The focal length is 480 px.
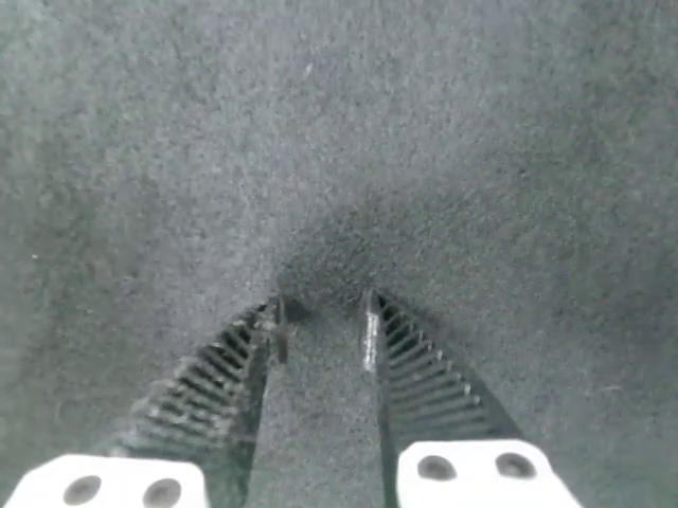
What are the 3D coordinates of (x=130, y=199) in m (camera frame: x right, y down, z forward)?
(-0.049, -0.012, 0.117)

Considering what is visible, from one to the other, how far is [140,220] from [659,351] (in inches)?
5.27

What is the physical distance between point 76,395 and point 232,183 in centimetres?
7.6

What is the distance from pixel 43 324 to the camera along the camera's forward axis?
0.13 metres

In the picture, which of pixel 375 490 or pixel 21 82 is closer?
pixel 21 82

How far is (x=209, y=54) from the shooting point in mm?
106

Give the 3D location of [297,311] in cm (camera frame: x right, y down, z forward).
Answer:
(-0.9, 1.6, 12.4)

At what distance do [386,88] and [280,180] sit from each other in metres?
0.03

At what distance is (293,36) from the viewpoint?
104 mm

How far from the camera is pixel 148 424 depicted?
0.08m

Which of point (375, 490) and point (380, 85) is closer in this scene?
point (380, 85)

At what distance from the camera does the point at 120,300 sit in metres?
0.12

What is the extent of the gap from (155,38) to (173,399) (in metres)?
0.08

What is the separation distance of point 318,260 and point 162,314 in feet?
0.14

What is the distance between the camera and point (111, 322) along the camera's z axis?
0.416 feet

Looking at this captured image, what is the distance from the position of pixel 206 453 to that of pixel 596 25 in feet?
0.37

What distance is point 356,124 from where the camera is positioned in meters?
0.11

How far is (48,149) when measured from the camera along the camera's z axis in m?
0.11

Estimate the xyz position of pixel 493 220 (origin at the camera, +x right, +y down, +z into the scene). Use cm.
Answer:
(3.8, -0.7, 11.4)

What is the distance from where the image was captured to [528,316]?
4.76 inches
